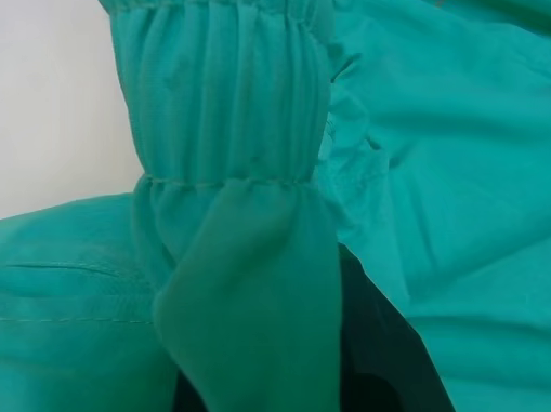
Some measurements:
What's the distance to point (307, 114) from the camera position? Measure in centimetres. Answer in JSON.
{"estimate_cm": 6.9}

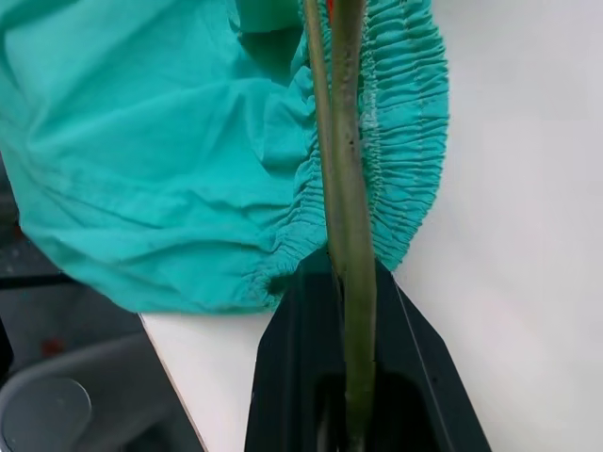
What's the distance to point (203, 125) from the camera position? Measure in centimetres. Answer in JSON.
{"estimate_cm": 14.4}

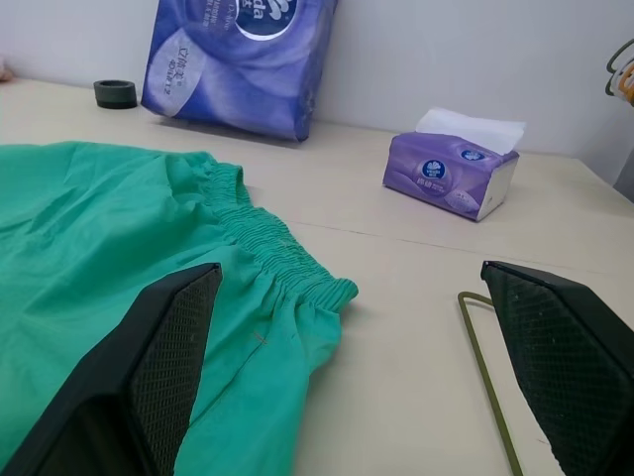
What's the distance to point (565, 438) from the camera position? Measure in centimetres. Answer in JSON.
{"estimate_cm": 7.1}

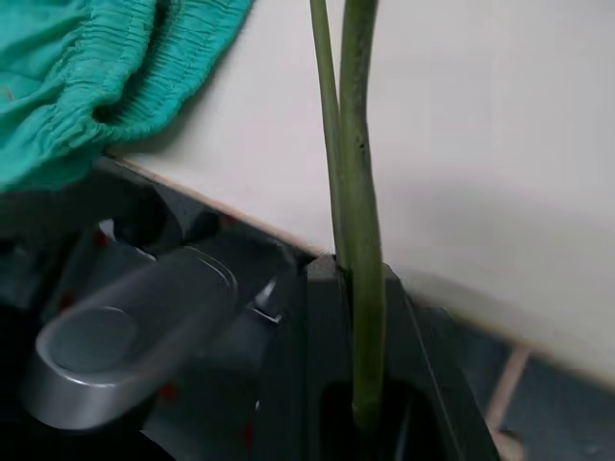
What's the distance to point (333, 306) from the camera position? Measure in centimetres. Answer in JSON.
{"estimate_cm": 6.8}

